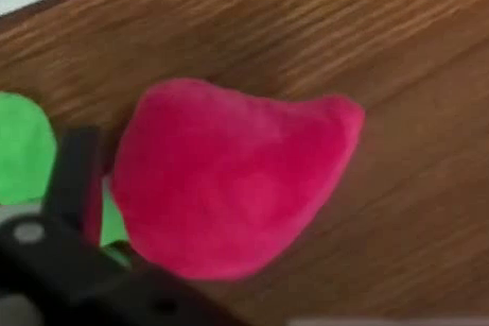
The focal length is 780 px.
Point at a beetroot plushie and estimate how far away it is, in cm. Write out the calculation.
Location: (229, 163)
Edges: (222, 279), (243, 95)
Span in pixels = √((243 - 222)² + (279 - 95)²) = 185 px
Real span ≈ 4.7 cm
Depth = focal length × real span / span in pixels = 780 × 4.7 / 185 = 19.8 cm
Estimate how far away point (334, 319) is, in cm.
27.1
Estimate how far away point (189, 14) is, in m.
0.239
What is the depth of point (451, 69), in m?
0.256
